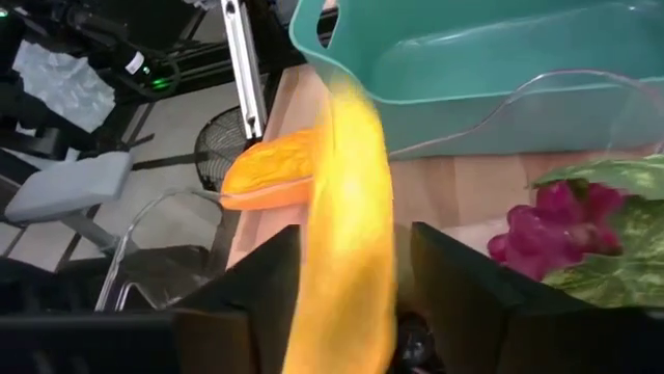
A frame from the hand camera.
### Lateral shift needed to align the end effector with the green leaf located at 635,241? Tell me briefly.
Something like 65 mm right.

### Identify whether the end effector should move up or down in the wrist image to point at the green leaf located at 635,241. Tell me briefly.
Up, in the camera frame.

